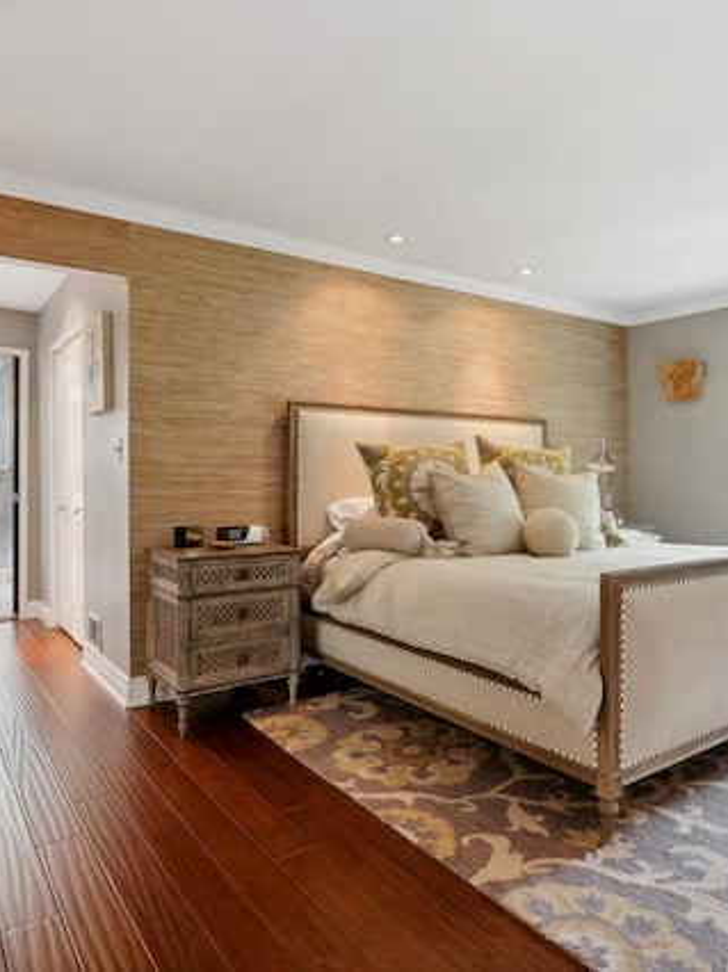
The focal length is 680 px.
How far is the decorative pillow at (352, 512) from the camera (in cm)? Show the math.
Edges: (329, 524), (372, 497)
True span ≈ 28.7 cm
Span in pixels = √((372 - 329)² + (524 - 497)²) = 51 px
Depth = focal length · true span / span in pixels = 680 · 28.7 / 51 = 382.7 cm
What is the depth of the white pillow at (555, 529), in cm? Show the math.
Edges: (522, 532), (580, 532)
True span ≈ 28.7 cm
Span in pixels = 580 - 522 = 58 px
Depth = focal length · true span / span in pixels = 680 · 28.7 / 58 = 336.5 cm
